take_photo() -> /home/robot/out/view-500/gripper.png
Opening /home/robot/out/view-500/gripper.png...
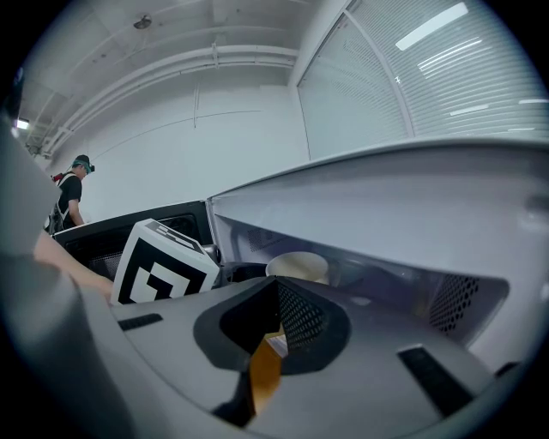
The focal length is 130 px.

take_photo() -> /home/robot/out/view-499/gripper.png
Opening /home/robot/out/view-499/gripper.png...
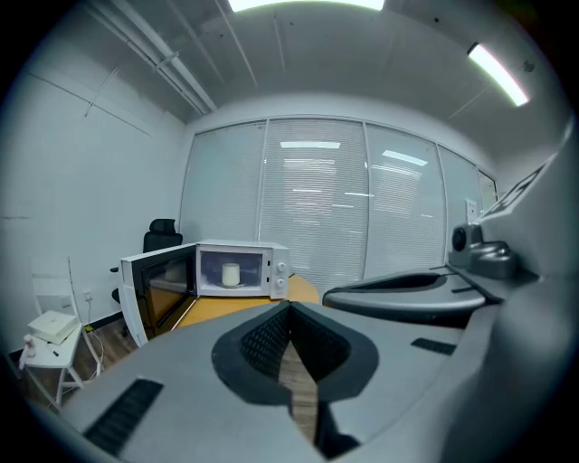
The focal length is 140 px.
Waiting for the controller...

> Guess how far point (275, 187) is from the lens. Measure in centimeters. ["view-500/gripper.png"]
Looks like 6.6 centimeters.
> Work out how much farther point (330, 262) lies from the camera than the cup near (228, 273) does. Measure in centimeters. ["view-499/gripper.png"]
70.5 centimeters more distance.
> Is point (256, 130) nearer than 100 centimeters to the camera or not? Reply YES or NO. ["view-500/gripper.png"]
NO
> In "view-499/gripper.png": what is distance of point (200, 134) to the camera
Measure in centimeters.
Its depth is about 156.1 centimeters.
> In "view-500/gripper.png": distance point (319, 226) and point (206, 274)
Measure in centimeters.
Just about 7.9 centimeters.
